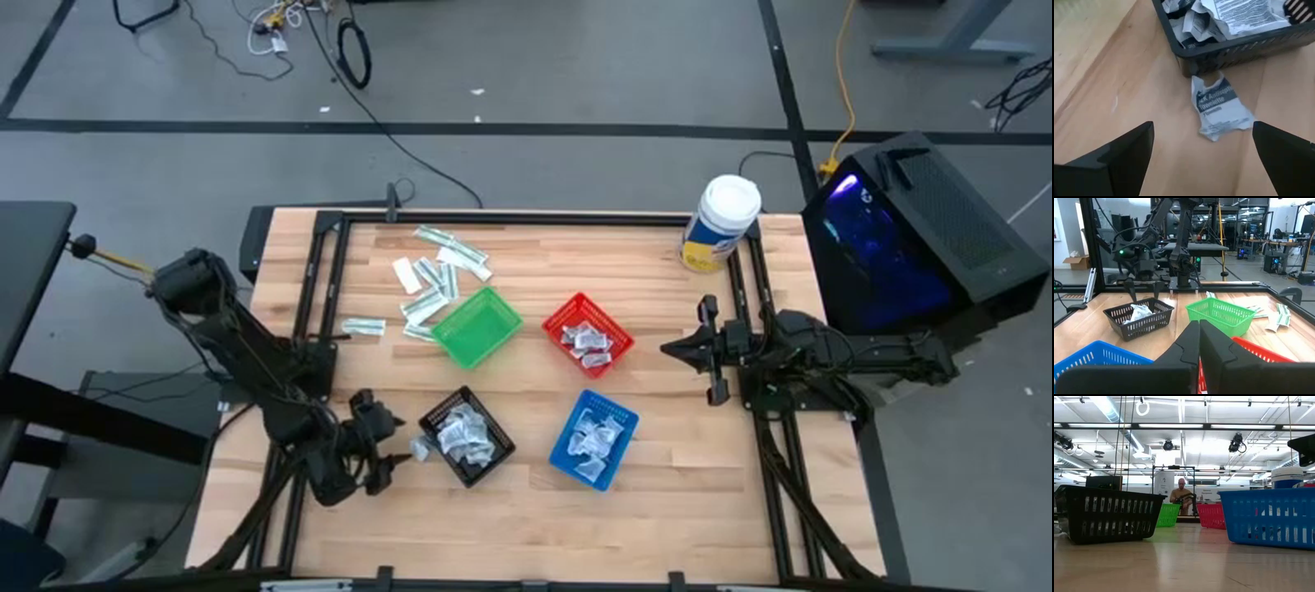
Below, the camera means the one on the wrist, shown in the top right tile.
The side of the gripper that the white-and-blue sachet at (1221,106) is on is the right.
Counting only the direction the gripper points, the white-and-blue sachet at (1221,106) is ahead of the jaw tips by 3 centimetres.
